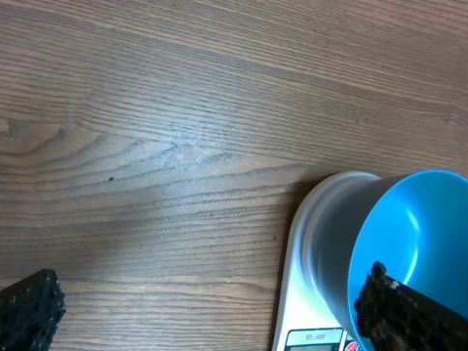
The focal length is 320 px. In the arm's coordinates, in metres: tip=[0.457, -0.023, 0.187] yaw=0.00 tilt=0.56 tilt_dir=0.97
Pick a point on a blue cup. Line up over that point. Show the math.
Blue cup: pixel (414, 220)
Where the gripper would land: (142, 214)
Offset right in the picture ≈ 0.264 m
Offset up in the picture ≈ -0.009 m
Picture right, in the arm's axes = (cos(yaw), sin(yaw)) = (cos(0.00), sin(0.00)) = (1.000, 0.000)
Picture up, in the arm's axes = (-sin(yaw), cos(yaw)) = (0.000, 1.000)
Move = offset right × picture right + offset up × picture up = 0.264 × (1.000, 0.000) + (-0.009) × (0.000, 1.000) = (0.264, -0.009) m
Target = tip + move = (0.457, -0.023) + (0.264, -0.009) = (0.721, -0.032) m
Distance to move = √(0.264² + (-0.009)²) = 0.264 m
Lined up already (within 0.02 m)? 0.264 ≥ 0.02, so no
